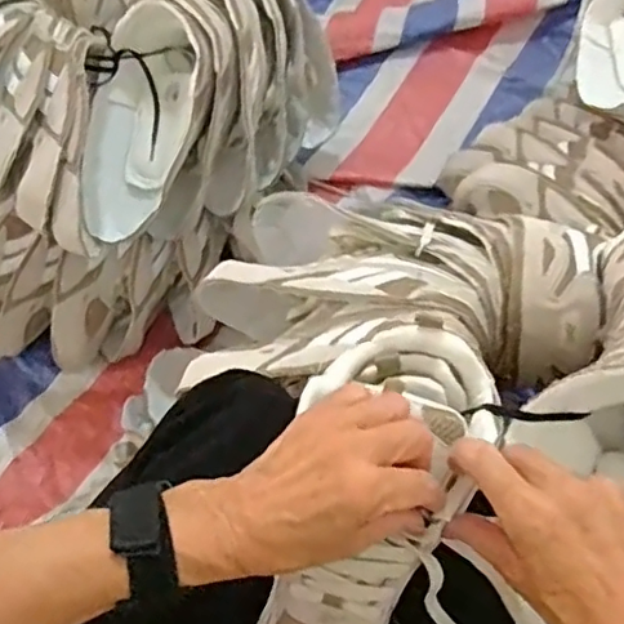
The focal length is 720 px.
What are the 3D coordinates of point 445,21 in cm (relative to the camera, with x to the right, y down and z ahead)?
(19.1, -43.0, 110.1)

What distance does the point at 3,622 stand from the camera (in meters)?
0.285

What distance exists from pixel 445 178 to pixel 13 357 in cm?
57.4

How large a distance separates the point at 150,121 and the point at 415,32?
0.521 metres

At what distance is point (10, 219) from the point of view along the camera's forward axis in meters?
0.782

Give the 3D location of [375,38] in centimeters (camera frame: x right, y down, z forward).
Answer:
(8.6, -39.5, 106.4)

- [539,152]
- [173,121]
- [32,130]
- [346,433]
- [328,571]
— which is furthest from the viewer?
[539,152]

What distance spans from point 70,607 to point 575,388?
0.986ft

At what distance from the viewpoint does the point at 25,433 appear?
785 millimetres

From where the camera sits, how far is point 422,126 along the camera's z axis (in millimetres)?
1034

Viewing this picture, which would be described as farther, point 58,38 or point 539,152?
point 539,152

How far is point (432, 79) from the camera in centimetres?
109.4

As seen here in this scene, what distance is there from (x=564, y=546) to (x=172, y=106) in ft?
2.010

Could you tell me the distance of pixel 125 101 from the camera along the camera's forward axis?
0.777 m

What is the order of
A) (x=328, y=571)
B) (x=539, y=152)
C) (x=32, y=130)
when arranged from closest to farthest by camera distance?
(x=328, y=571)
(x=32, y=130)
(x=539, y=152)

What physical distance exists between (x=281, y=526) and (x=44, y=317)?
1.840 ft

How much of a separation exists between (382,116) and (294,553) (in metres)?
0.813

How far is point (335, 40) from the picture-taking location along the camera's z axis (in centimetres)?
106.4

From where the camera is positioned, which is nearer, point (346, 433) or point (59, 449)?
point (346, 433)

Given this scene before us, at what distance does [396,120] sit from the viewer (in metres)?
1.040

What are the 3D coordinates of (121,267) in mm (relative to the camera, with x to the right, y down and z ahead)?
(-216, -49, 790)

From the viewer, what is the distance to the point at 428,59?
3.648ft
